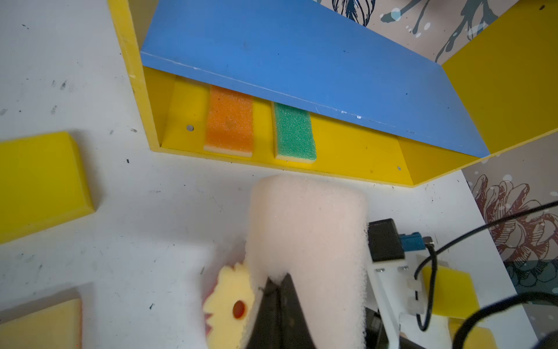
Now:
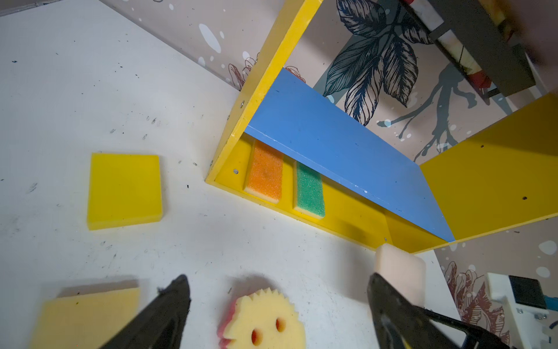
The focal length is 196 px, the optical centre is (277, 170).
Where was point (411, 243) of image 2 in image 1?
[432, 167]
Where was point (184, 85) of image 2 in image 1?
[101, 26]
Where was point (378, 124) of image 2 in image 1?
[383, 19]
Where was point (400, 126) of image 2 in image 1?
[413, 16]
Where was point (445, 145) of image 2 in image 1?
[481, 26]
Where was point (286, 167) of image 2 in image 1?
[260, 107]
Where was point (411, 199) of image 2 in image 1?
[429, 113]
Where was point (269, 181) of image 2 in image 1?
[235, 131]
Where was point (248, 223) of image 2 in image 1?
[218, 188]
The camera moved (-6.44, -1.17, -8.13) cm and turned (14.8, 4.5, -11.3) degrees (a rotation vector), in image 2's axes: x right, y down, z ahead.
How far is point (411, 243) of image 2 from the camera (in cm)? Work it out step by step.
Match in image 1: (432, 167)
Lens distortion: small
Without the rotation = (432, 167) rotated by (-14.8, -4.5, 11.3) degrees = (408, 246)
Disparity in x = 408 - 411 = -3 px, too small to triangulate
Estimated depth ~ 48.6 cm
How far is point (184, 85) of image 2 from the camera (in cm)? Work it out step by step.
Match in image 1: (101, 26)
Lens distortion: small, but non-square pixels can throw off triangulation
Estimated depth ~ 41.7 cm
